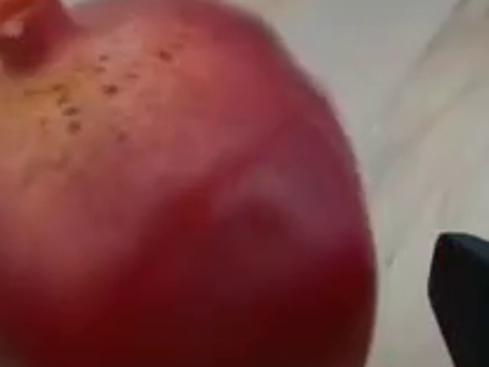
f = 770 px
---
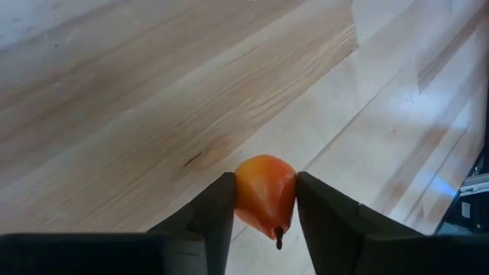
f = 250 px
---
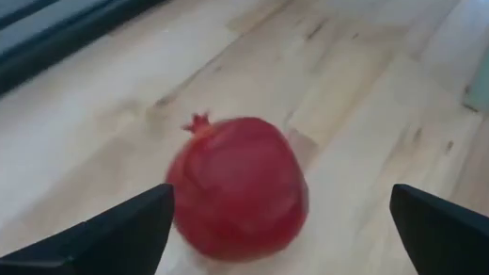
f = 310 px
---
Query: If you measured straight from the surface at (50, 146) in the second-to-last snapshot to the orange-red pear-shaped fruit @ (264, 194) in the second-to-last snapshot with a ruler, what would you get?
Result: 7.6 centimetres
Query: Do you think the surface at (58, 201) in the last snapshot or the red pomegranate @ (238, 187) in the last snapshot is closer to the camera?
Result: Going with the red pomegranate @ (238, 187) in the last snapshot.
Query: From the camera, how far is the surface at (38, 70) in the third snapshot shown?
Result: 26.5 centimetres, roughly.
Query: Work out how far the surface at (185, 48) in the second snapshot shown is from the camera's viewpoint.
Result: 10.2 centimetres or so.
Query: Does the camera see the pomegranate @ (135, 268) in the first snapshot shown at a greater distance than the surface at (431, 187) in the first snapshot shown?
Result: no
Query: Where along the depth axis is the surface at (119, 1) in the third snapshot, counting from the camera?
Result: It's roughly 29.3 centimetres from the lens.
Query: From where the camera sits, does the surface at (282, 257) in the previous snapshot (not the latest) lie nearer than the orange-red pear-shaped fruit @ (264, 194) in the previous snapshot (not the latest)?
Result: no
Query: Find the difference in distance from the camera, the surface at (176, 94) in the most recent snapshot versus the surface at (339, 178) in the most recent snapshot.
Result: 3.6 centimetres farther.
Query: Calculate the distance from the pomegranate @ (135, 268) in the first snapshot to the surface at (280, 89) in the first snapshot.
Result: Somewhere around 3.4 centimetres.
